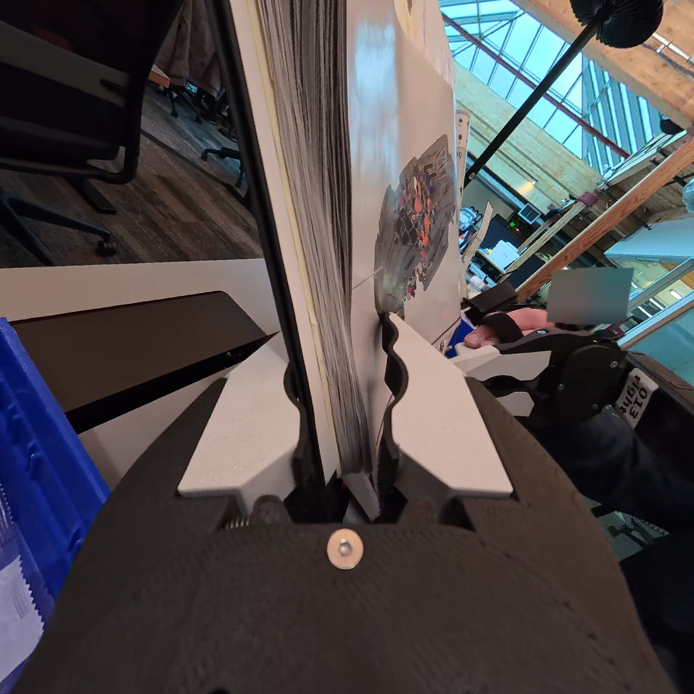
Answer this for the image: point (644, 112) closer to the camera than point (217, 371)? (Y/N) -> N
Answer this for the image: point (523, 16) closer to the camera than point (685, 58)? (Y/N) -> N
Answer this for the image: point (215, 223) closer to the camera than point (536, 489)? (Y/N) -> N
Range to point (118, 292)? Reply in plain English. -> The depth is 1.0 feet.
